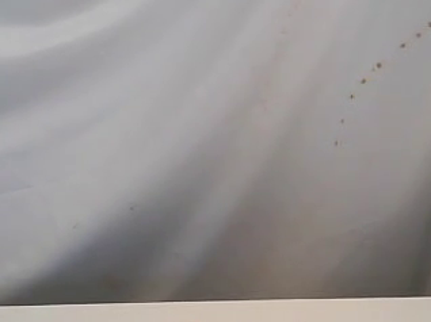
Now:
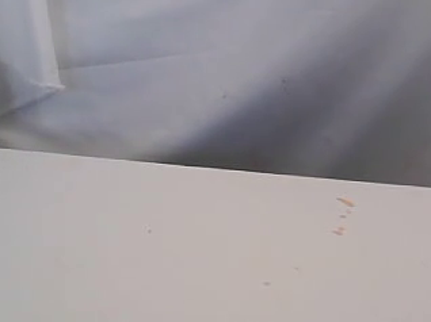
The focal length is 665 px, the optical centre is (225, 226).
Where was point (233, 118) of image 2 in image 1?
[84, 246]
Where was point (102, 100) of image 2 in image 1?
out of view
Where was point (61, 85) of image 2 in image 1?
out of view
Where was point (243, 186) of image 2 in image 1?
[95, 321]
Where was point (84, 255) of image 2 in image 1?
out of view
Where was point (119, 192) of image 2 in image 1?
out of view
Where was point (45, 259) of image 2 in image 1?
out of view
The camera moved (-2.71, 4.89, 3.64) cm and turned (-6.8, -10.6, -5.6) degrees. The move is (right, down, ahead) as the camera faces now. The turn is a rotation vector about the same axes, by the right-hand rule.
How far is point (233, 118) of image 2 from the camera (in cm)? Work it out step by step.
Match in image 1: (84, 246)
Lens distortion: small
Corrected for the turn = (84, 246) rotated by (6.8, 10.6, 5.6) degrees = (211, 160)
Parallax in y = 160 − 118 = 42 px
Pixels from centre = 160 − 226 = -66 px
Depth = (focal length × move down − pixels from centre × move ahead) ÷ parallax = (665 × 4.89 − (-66) × 3.64) ÷ 42 = (3251.85 − (-240.24)) ÷ 42 = 3492.09 ÷ 42 = 83.1 cm
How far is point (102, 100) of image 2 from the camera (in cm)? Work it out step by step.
Match in image 1: out of view, so can't triangulate
Depth ≈ 85.4 cm
